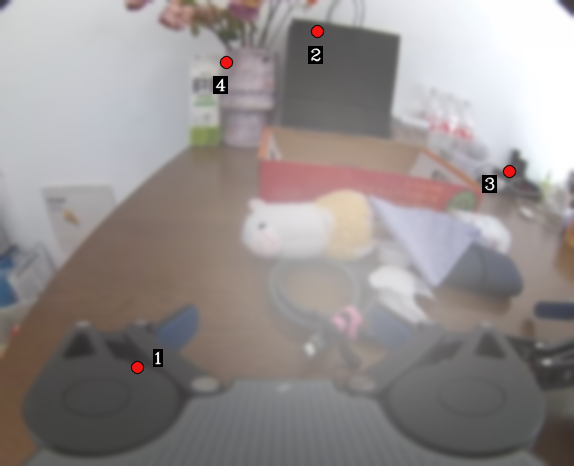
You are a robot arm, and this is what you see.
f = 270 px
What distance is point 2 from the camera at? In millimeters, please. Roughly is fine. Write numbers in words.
Four hundred sixty millimetres.
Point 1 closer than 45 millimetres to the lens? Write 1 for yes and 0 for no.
0
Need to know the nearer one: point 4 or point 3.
Point 4.
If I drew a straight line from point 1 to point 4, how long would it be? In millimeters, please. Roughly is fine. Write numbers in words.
Six hundred thirty-one millimetres.
